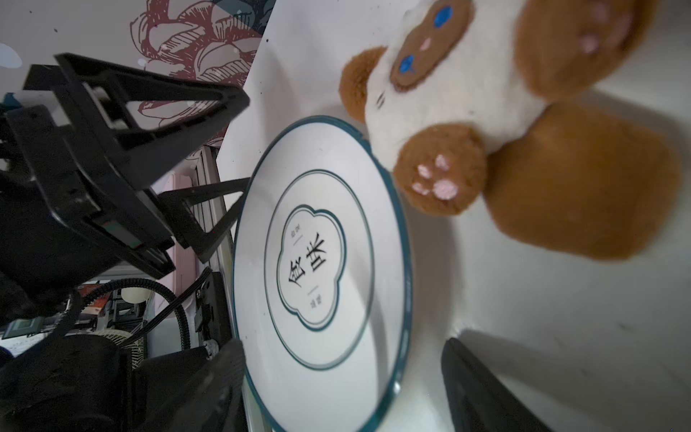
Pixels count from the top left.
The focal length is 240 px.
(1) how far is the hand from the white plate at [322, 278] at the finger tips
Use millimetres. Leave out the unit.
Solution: 47
